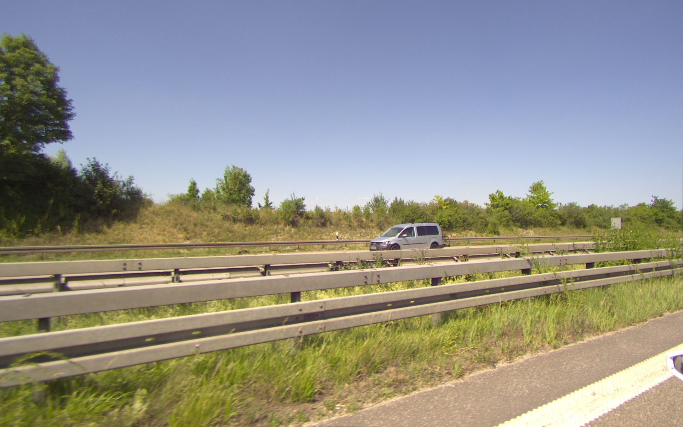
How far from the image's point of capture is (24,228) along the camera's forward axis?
66.0 feet

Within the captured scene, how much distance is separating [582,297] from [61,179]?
2941 centimetres

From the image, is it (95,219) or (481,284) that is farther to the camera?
(95,219)

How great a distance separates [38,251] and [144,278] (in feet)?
56.9

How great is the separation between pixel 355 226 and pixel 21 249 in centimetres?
2590

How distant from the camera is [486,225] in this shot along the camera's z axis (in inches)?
1846

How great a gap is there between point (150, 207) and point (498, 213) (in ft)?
143

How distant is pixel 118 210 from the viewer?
24558mm

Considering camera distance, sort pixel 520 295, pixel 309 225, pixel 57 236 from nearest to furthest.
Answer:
pixel 520 295
pixel 57 236
pixel 309 225

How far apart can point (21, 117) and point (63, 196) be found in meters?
4.90

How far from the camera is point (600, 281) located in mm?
6462

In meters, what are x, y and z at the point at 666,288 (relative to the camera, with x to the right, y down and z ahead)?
(5.81, 1.24, 6.30)

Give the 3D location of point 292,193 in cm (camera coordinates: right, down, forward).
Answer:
(-509, -216, 3491)

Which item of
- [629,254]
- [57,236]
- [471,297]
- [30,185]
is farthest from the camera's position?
[30,185]

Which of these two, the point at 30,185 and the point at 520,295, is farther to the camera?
the point at 30,185

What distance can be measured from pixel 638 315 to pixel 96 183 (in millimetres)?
27737

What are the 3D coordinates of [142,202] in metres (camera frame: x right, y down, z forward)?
(-15.41, -1.00, 26.79)

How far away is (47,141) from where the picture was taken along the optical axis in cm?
2127

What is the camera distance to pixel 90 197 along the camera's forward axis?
23035mm

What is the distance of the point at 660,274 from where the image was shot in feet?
25.0

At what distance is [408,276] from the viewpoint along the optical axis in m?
4.30

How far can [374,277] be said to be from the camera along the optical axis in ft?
13.3
